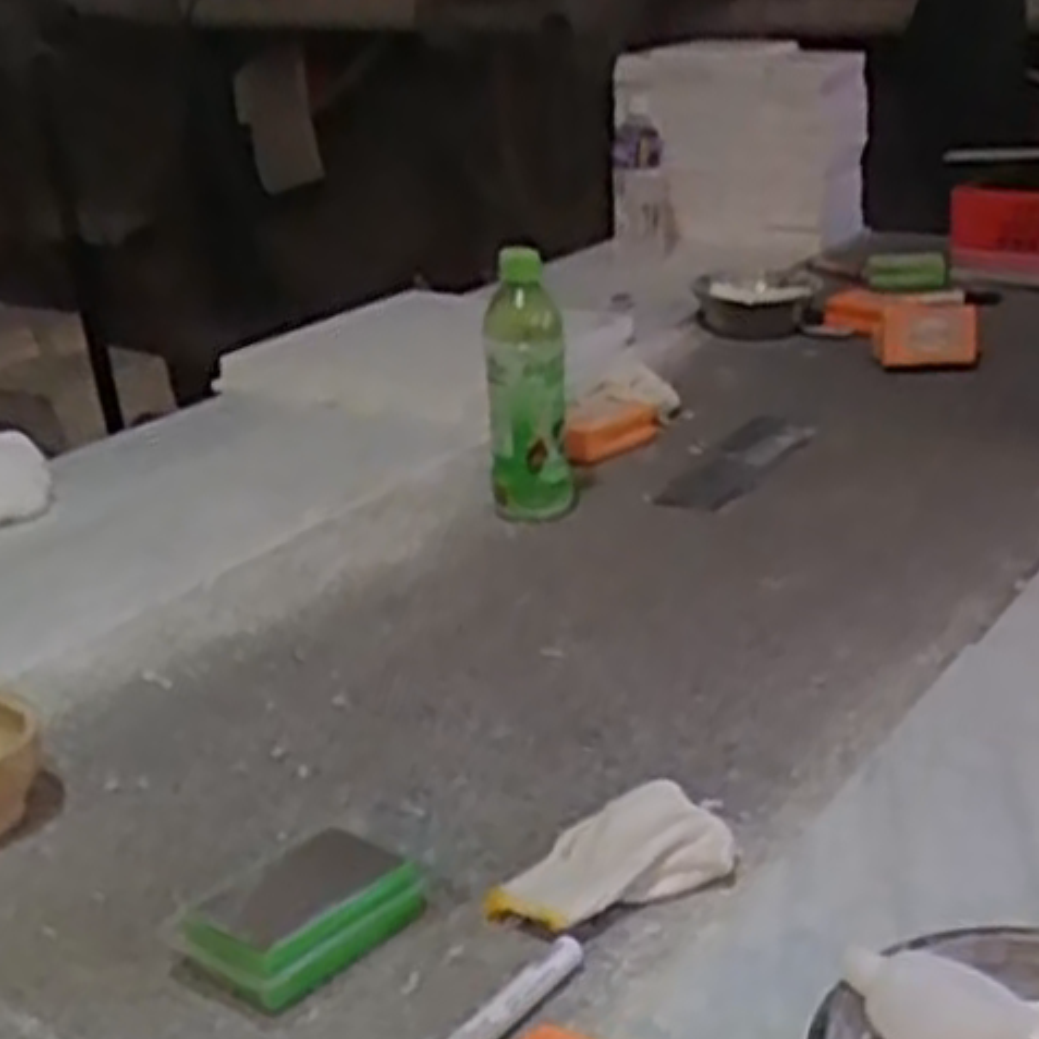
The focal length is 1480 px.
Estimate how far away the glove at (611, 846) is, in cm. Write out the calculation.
Endpoints: (487, 912), (722, 817)
True size ≈ 12.7 cm
Size in pixels = √((722 - 487)² + (912 - 817)²) = 253 px
Distance from the camera = focal length × true size / size in pixels = 1480 × 12.7 / 253 = 74.3 cm
